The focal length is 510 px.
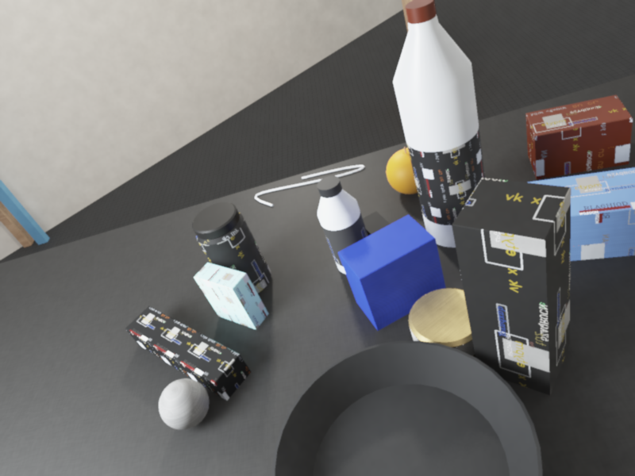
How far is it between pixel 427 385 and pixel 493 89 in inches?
97.83

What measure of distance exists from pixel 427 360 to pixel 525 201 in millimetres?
210

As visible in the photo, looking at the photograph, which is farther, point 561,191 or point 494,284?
point 494,284

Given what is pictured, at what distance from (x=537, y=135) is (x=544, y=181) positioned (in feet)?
0.34

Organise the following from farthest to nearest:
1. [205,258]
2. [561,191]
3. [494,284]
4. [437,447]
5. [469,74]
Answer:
[205,258]
[469,74]
[437,447]
[494,284]
[561,191]

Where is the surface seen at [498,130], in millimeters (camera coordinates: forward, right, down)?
(868, 308, -184)

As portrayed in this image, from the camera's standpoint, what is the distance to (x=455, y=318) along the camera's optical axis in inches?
21.98

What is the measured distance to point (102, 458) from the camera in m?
0.60

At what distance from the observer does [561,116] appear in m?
0.71

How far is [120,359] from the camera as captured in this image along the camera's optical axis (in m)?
0.72

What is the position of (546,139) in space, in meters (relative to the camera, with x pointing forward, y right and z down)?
(0.698, 0.315, -0.136)

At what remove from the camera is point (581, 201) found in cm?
58.2

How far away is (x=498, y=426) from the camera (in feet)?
1.58

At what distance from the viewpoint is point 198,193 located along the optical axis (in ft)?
9.23

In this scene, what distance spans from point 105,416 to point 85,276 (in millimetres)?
342

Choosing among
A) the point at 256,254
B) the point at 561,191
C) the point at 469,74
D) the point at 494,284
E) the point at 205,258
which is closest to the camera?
the point at 561,191

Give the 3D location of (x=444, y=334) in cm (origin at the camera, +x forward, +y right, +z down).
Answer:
(54.7, 13.6, 10.4)

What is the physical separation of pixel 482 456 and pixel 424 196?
319mm

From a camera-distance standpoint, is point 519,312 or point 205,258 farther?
point 205,258

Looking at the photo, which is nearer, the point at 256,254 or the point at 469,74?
the point at 469,74

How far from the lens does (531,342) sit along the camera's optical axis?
45.9 centimetres

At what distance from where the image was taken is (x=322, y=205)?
655 millimetres

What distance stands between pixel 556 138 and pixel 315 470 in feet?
1.73
